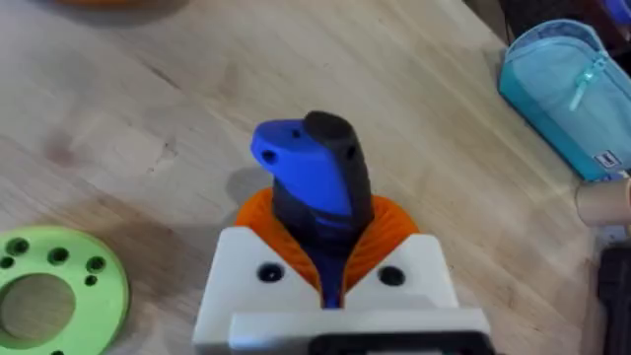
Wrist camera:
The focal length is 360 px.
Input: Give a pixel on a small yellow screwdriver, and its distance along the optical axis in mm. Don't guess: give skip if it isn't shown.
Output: skip
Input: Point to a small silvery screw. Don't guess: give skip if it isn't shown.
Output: skip
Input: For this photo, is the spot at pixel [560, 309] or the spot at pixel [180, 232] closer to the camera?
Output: The spot at pixel [180, 232]
